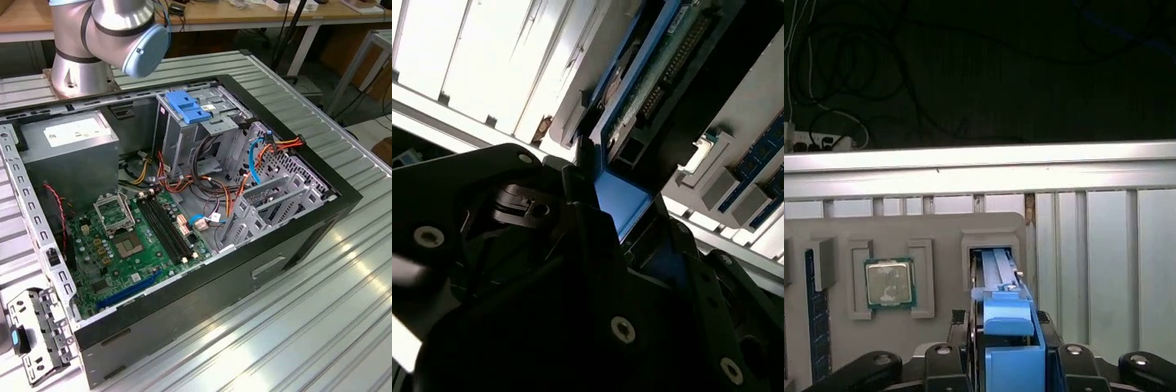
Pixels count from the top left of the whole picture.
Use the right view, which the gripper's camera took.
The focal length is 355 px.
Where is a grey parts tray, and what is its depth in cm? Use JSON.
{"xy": [936, 229], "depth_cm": 27.3}
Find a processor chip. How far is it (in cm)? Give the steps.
Location: (890, 283)
Endpoints: (888, 259), (891, 308)
Size in pixels = sqrt((891 - 888)**2 + (308 - 259)**2) = 49 px
Real size ~ 3.7 cm
Depth = focal length * real size / size in pixels = 355 * 3.7 / 49 = 26.8 cm
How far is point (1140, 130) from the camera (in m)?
1.099
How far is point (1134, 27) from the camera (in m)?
1.089
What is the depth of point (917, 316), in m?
0.263
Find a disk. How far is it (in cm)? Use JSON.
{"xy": [997, 267], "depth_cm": 19.2}
